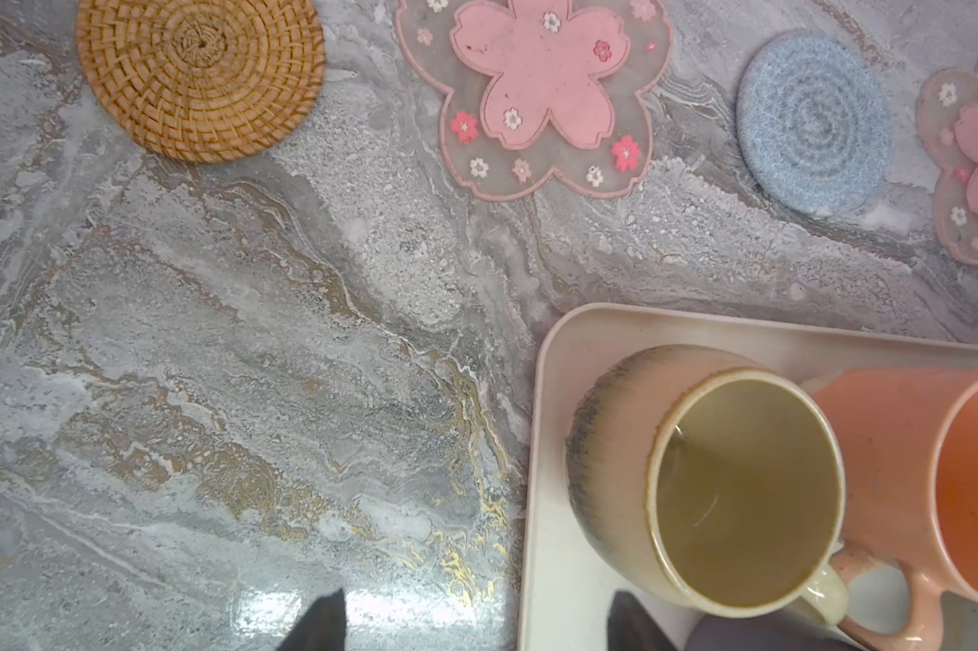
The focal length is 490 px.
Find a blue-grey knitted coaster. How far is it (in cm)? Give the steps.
Pixel: (811, 102)
Endpoints: (808, 32), (820, 215)
Apparent size = √((820 - 808)² + (215 - 32)²) = 183 px
Actual size ≈ 10.4 cm
Depth = focal length × actual size / apparent size = 490 × 10.4 / 183 = 27.8 cm
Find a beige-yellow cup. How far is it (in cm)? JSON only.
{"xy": [705, 462], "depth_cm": 24.1}
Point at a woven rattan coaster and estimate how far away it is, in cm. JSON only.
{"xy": [201, 36], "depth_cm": 23.0}
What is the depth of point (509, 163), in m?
0.261
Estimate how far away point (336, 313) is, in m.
0.243
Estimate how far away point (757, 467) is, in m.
0.215
